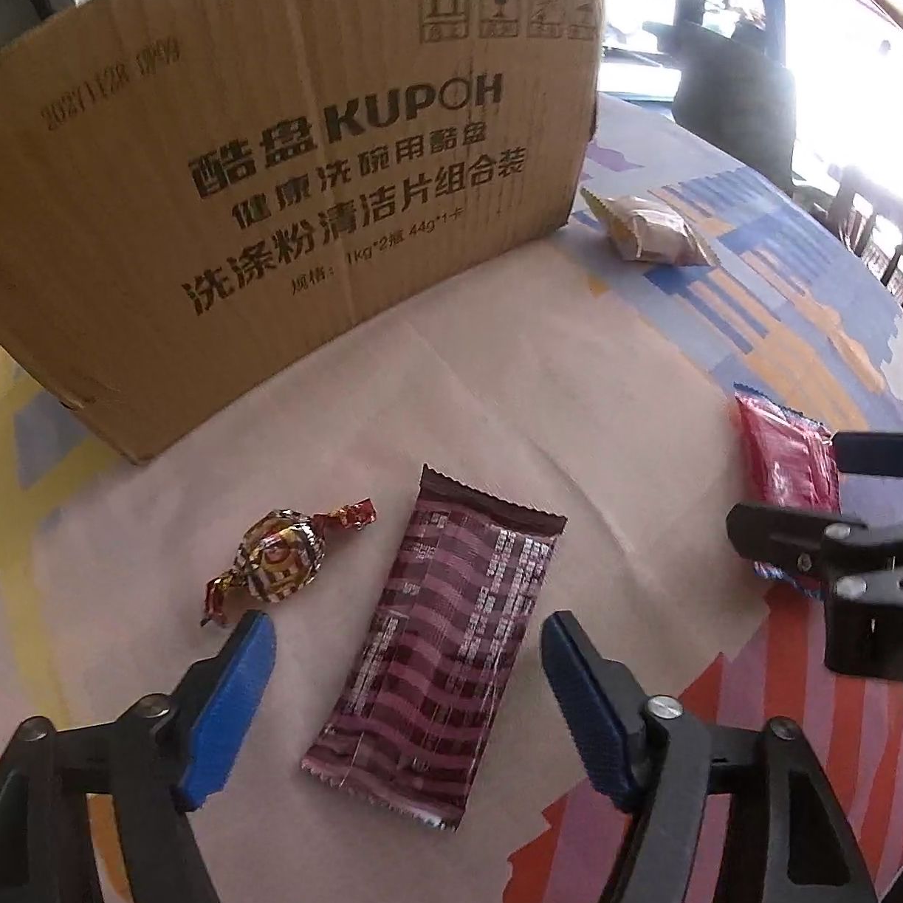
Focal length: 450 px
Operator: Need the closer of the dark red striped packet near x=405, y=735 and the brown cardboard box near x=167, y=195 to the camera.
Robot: The brown cardboard box.
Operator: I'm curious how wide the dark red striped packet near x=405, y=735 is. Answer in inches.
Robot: Around 1.6 in.
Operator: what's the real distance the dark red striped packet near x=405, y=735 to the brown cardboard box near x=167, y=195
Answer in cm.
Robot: Around 15.2 cm.
